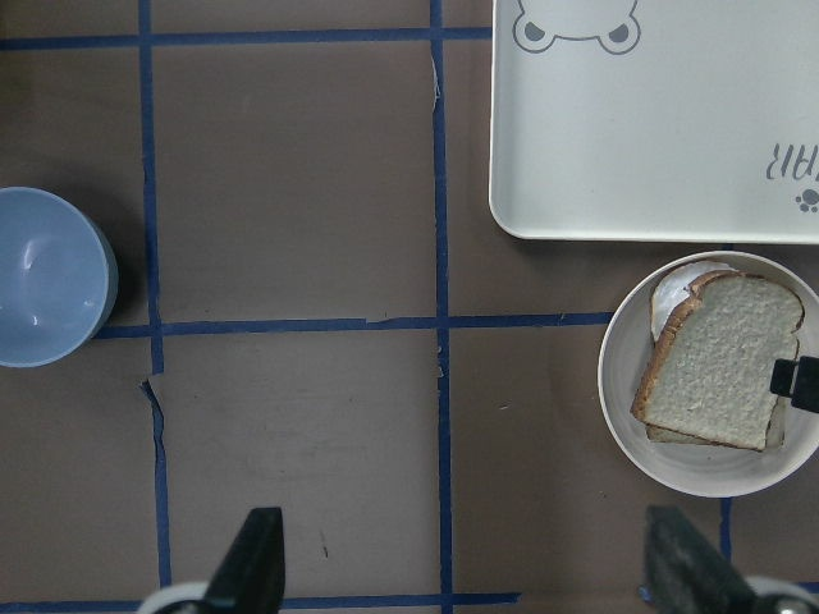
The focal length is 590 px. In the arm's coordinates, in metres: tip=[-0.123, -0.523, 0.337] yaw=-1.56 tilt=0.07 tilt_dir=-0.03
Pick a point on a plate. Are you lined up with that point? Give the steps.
Plate: pixel (695, 470)
Spot straight below the gripper: (427, 362)
Error right in the picture ≈ 0.226 m
Error up in the picture ≈ -0.094 m
Picture right, in the arm's axes = (cos(yaw), sin(yaw)) = (cos(-1.56), sin(-1.56)) = (0.011, -1.000)
Picture up, in the arm's axes = (-sin(yaw), cos(yaw)) = (1.000, 0.011)
Move = error right × picture right + error up × picture up = 0.226 × (0.011, -1.000) + (-0.094) × (1.000, 0.011) = (-0.092, -0.227) m
Target = tip + move = (-0.123, -0.523) + (-0.092, -0.227) = (-0.215, -0.750) m
Distance to move = √((-0.092)² + (-0.227)²) = 0.245 m
Lined up (within 0.02 m)? 0.245 ≥ 0.02, so no
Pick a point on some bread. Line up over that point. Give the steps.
Bread: pixel (707, 377)
Spot straight below the gripper: (427, 362)
Error right in the picture ≈ 0.220 m
Error up in the picture ≈ -0.010 m
Picture right, in the arm's axes = (cos(yaw), sin(yaw)) = (cos(-1.56), sin(-1.56)) = (0.011, -1.000)
Picture up, in the arm's axes = (-sin(yaw), cos(yaw)) = (1.000, 0.011)
Move = error right × picture right + error up × picture up = 0.220 × (0.011, -1.000) + (-0.010) × (1.000, 0.011) = (-0.008, -0.220) m
Target = tip + move = (-0.123, -0.523) + (-0.008, -0.220) = (-0.131, -0.743) m
Distance to move = √((-0.008)² + (-0.220)²) = 0.220 m
Lined up already (within 0.02 m)? 0.220 ≥ 0.02, so no
